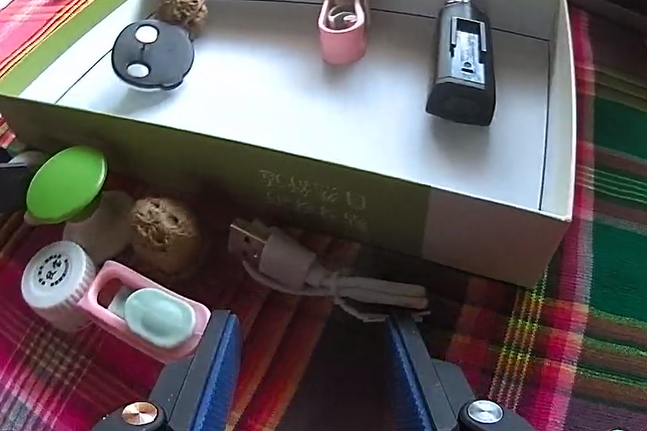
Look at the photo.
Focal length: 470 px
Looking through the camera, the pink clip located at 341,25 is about 0.21 m away.
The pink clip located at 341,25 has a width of 0.02 m.
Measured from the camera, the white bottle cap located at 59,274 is 0.13 m away.
